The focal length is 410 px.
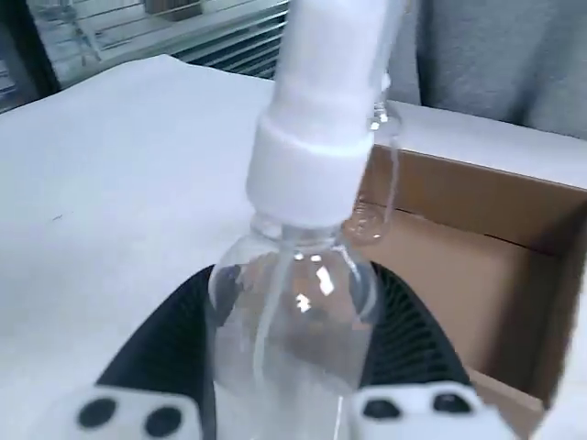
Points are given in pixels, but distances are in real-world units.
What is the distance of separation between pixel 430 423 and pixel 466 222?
9.67 inches

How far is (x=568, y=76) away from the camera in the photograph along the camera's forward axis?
372mm

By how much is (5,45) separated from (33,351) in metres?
0.51

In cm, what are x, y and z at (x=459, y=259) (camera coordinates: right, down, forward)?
(10.8, 2.7, 28.5)

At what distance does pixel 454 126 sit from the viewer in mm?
447

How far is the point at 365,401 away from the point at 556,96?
411mm

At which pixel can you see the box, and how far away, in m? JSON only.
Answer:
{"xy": [486, 247], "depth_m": 0.291}

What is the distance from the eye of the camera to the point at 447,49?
1.427 ft

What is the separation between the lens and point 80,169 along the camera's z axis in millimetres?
428

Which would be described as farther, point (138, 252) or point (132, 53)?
point (132, 53)

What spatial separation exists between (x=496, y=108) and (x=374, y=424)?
0.43 m

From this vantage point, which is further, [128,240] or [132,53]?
[132,53]

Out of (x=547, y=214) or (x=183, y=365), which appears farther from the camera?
(x=547, y=214)

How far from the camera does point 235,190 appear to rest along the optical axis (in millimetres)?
377

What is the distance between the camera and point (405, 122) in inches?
18.23

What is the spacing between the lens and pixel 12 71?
586 millimetres

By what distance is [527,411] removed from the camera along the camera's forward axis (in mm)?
161

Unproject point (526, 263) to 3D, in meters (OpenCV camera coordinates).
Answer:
(0.150, 0.029, 0.277)
